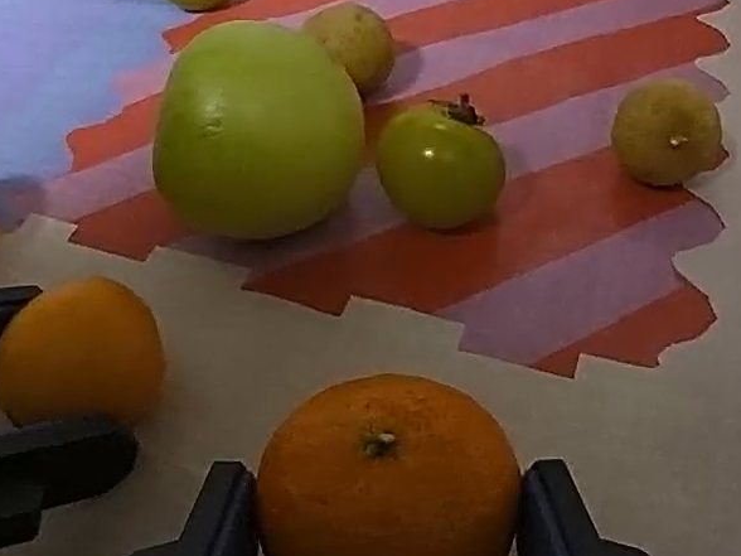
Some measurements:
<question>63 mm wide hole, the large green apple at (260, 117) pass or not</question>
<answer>Yep.</answer>
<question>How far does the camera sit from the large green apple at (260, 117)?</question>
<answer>~0.153 m.</answer>
